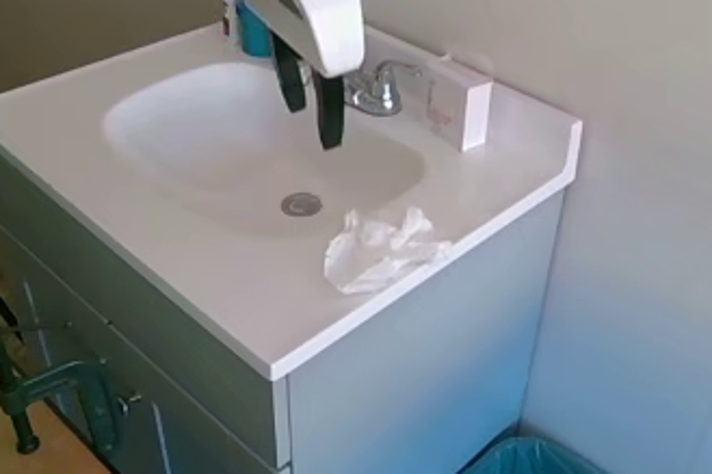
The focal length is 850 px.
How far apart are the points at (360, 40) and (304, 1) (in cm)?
5.7
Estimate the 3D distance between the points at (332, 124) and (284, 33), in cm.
9.0
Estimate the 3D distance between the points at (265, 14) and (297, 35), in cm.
8.2
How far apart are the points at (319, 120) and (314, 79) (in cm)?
4.4
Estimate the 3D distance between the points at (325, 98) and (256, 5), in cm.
12.5
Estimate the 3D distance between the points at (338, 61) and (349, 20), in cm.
3.4
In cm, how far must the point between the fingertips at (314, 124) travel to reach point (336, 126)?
5.3
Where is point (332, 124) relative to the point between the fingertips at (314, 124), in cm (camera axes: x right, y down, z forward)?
2.0, 0.5, -5.2
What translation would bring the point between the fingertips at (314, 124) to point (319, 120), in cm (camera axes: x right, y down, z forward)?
0.9, 0.2, -5.7
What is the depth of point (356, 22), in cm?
67.5
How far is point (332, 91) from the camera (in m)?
0.743
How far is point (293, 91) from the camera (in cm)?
83.8
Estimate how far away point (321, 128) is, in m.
0.765
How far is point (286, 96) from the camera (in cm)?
83.7
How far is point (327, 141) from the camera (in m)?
0.778
